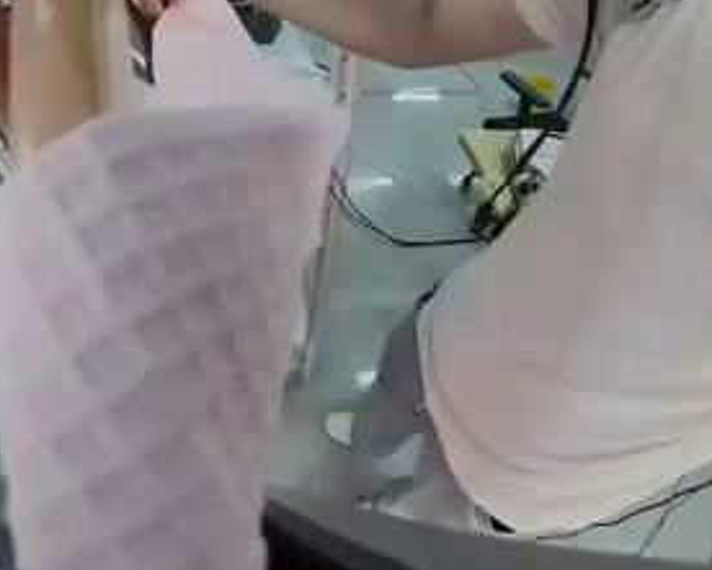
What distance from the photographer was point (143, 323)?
54mm

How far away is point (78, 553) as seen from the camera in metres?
0.04

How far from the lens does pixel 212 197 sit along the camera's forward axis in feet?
0.21

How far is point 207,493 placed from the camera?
56 mm

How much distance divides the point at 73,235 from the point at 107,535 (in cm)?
4.8

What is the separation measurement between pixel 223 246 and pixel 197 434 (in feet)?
0.11

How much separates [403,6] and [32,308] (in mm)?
364

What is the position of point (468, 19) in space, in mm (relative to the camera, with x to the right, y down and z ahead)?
(110, -226, 322)

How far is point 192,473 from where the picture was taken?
5.4 cm

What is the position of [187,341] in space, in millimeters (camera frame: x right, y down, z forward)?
(-27, 9, 58)

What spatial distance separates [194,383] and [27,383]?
0.03 meters

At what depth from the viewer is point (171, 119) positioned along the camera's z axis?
0.06m

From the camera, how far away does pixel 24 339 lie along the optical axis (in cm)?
4.6

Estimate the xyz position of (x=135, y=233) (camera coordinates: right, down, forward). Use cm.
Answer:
(-3.4, -0.9, 5.4)

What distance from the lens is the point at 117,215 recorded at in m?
0.05

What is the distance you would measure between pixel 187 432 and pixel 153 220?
35mm

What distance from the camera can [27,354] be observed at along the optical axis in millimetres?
45
